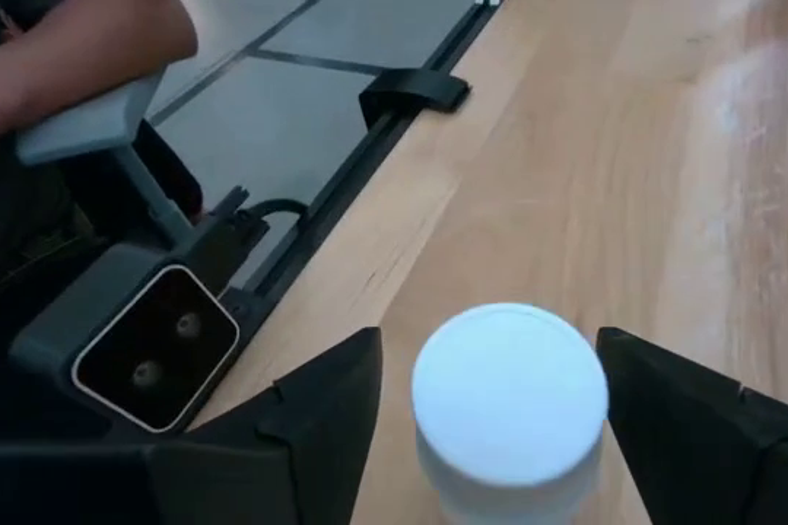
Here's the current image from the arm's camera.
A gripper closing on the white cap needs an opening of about 3.4 cm.
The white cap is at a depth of 8.4 cm.
